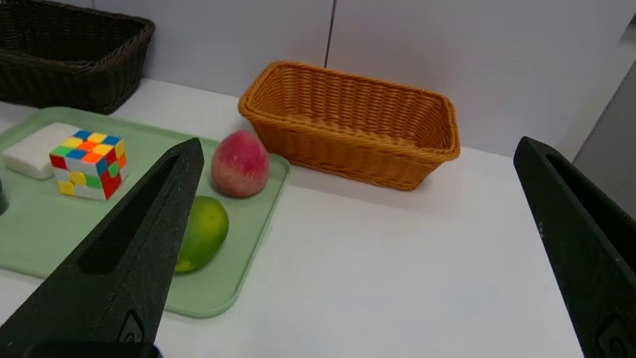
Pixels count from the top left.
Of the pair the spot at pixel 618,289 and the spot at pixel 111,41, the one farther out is the spot at pixel 111,41.
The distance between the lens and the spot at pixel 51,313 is 0.064 metres.
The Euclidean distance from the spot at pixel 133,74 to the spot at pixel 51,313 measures 0.658 metres.
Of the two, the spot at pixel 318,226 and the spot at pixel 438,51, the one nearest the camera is the spot at pixel 318,226.
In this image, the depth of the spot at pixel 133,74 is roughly 0.643 metres.
